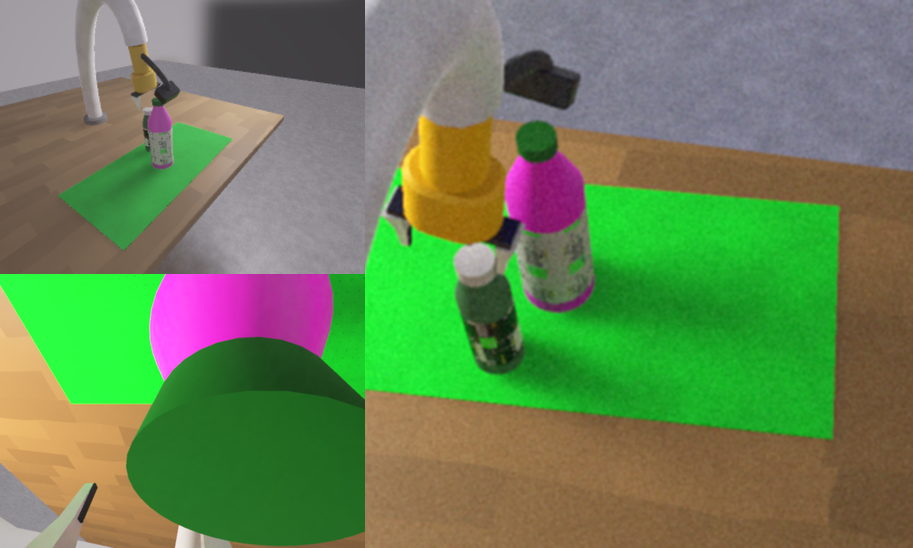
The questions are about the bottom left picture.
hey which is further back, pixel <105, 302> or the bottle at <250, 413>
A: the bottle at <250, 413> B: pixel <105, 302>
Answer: B
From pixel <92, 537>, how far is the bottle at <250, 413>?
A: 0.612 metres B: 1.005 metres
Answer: B
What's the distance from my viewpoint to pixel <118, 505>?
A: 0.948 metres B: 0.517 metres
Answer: B
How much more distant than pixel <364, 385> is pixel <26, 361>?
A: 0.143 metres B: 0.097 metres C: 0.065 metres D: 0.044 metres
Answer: C
